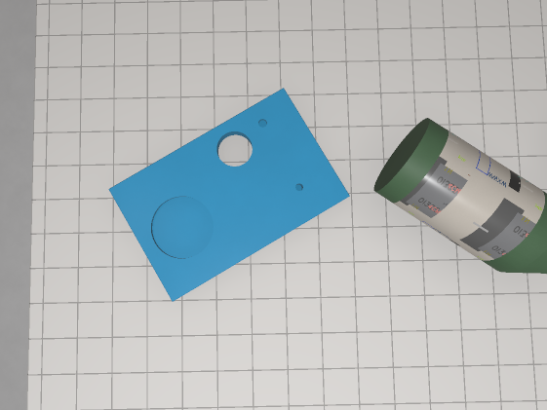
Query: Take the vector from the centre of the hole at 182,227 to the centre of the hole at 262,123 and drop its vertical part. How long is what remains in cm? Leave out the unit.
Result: 10.2
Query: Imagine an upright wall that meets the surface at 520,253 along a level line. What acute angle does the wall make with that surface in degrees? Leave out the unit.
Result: 49
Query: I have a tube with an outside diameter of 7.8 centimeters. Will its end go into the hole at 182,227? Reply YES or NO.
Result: NO
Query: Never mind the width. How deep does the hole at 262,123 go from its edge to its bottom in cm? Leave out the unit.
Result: 0.4
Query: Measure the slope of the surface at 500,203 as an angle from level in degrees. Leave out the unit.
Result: 3
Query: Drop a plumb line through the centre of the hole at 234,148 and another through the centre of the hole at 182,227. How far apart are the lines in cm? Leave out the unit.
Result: 7.3
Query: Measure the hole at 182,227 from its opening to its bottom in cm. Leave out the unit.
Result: 0.4
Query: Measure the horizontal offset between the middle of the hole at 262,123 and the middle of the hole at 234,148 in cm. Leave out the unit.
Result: 3.0
